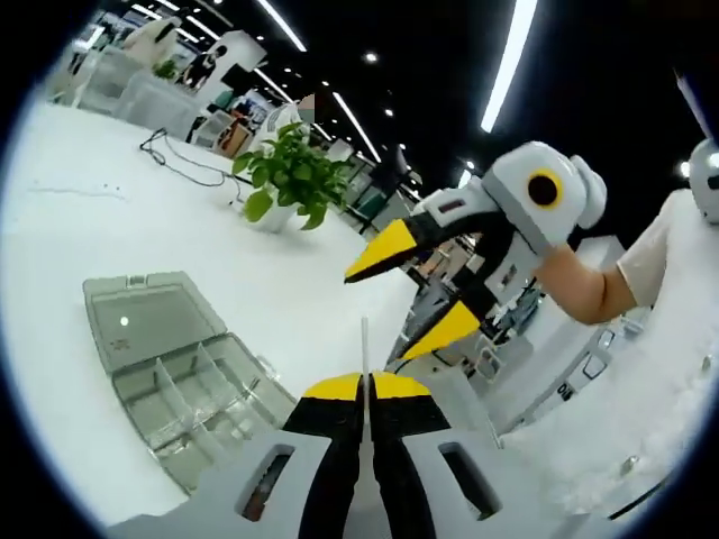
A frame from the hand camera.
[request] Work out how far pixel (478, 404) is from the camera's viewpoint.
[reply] 9.6 in
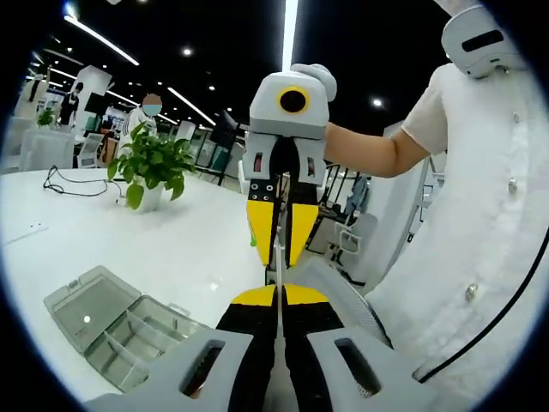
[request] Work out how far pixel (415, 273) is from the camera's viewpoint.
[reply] 5.5 in
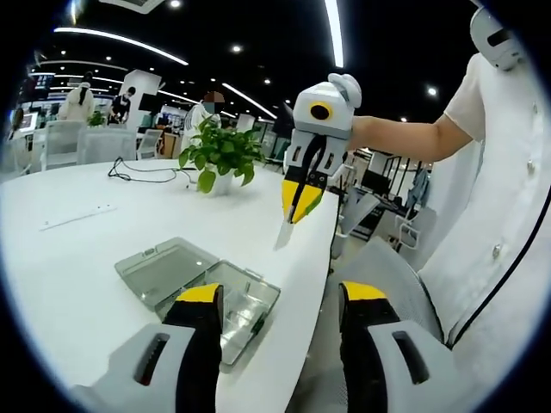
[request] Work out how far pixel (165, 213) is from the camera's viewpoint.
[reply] 17.8 in
